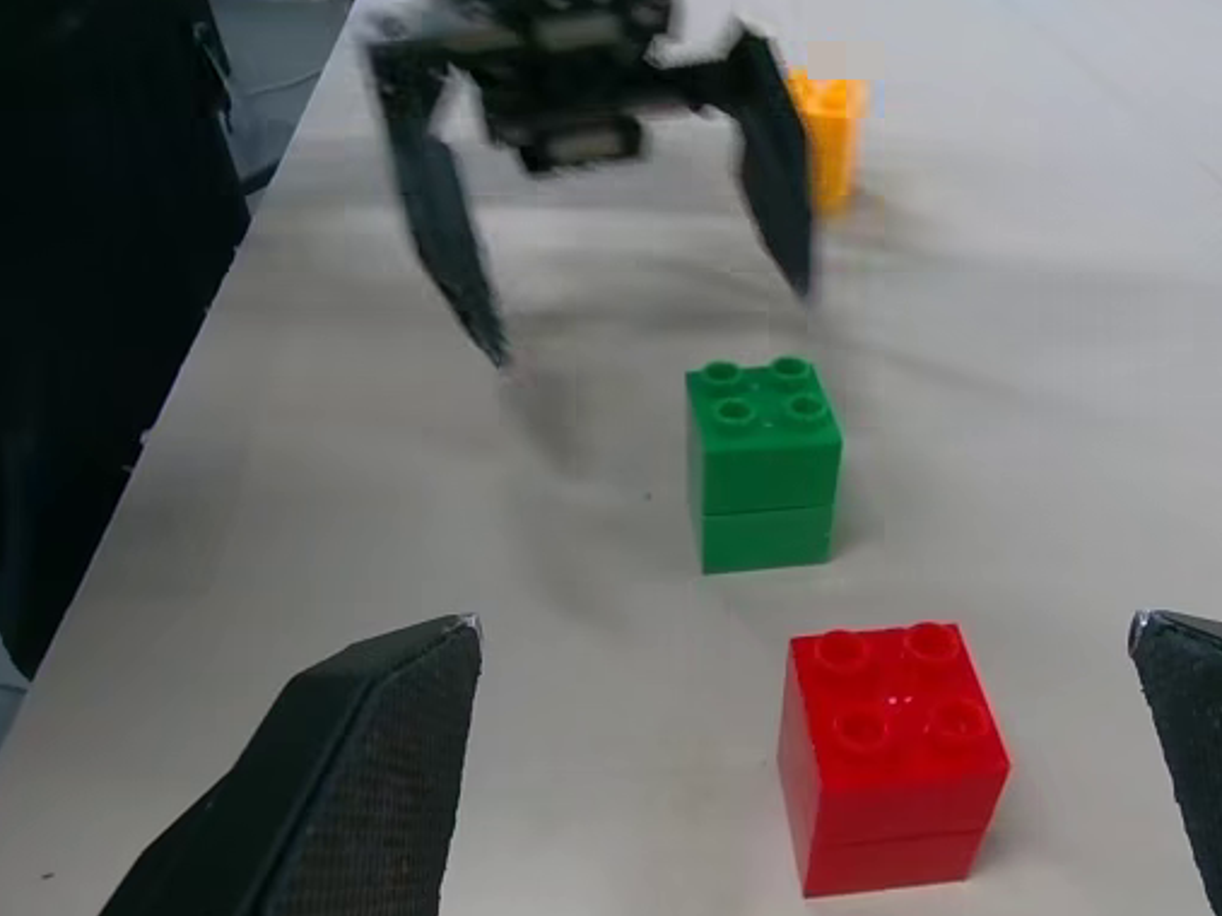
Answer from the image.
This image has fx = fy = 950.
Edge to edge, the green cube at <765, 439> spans 0.032 m.
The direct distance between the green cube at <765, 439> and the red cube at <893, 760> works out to 0.080 m.
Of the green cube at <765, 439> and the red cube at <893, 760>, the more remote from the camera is the green cube.
